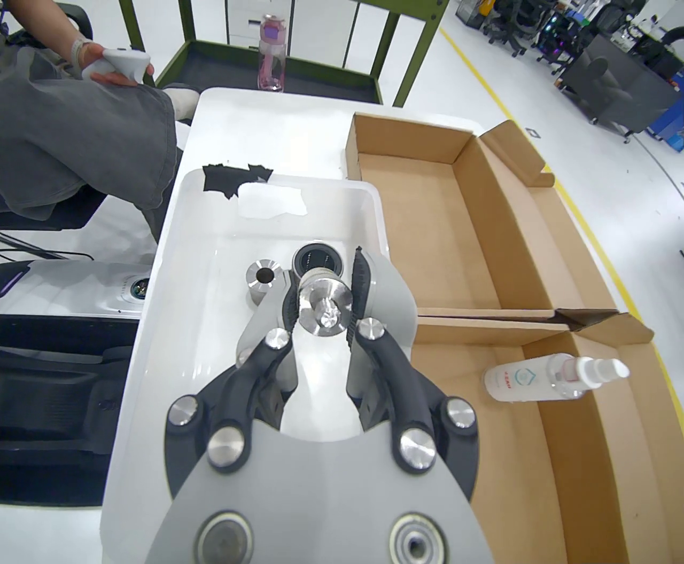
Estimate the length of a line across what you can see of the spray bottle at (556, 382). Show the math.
Physical size: about 4.1 cm
Opposite edges: (555, 353), (558, 400)
Size in the image = sqrt((558 - 555)^2 + (400 - 353)^2) = 47 px
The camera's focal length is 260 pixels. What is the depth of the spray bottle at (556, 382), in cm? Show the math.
Depth = focal length * physical size / size in the image = 260 * 4.1 / 47 = 22.7 cm
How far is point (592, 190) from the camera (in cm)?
177.4
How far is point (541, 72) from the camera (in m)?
2.88
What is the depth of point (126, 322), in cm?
47.2
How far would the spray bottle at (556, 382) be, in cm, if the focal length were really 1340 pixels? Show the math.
Depth = focal length * physical size / size in the image = 1340 * 4.1 / 47 = 116.9 cm
